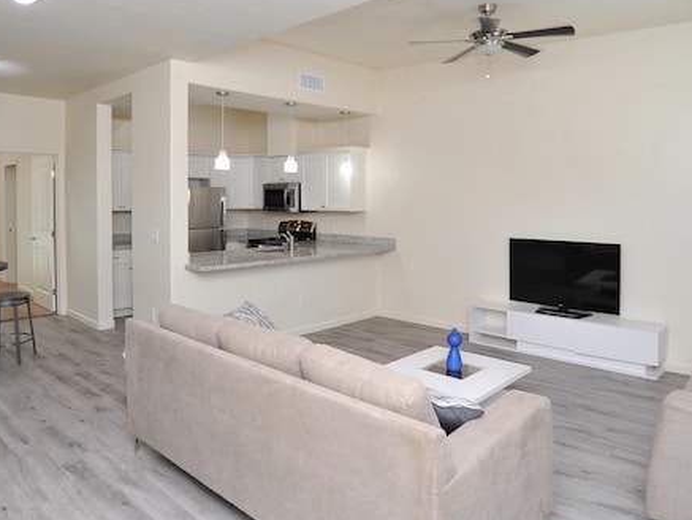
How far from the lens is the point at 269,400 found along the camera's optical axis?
2235 mm

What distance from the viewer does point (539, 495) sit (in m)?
2.36

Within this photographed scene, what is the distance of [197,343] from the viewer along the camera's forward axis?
8.87ft

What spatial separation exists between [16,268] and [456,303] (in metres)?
7.06

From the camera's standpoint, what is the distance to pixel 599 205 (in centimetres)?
534

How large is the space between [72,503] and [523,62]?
5.30 meters

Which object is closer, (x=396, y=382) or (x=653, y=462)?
(x=396, y=382)

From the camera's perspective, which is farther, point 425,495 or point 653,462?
point 653,462

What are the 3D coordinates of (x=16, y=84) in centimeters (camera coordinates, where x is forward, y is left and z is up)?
(592, 346, 184)

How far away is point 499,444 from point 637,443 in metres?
1.95

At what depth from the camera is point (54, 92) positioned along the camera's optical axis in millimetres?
6361

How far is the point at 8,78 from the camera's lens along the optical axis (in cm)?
562

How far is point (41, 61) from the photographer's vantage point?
4.94 meters

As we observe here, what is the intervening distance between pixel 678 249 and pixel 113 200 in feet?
20.3

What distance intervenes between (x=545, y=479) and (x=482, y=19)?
11.1 ft

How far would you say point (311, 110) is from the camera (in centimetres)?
661

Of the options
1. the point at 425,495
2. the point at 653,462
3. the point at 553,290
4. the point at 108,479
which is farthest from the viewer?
the point at 553,290

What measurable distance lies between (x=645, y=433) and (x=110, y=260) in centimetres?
545

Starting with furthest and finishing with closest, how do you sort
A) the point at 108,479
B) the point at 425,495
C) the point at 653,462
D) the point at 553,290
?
the point at 553,290
the point at 108,479
the point at 653,462
the point at 425,495

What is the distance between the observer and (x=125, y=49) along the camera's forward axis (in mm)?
4631

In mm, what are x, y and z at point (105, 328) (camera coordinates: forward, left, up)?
(6308, 2682, -766)

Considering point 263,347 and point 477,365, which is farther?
point 477,365

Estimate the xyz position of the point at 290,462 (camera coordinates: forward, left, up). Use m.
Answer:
(2.19, 0.21, -0.77)
